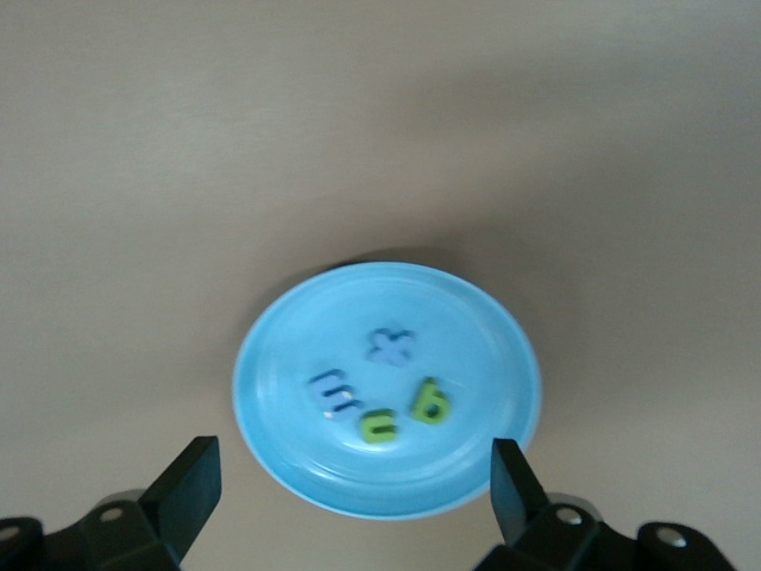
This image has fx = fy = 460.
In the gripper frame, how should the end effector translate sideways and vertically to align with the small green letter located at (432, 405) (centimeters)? 4.4 to the right and 3.3 down
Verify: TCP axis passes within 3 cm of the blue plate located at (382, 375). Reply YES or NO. YES
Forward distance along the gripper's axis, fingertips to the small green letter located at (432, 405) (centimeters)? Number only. 16.1
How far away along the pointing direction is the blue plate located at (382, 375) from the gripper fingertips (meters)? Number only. 0.156
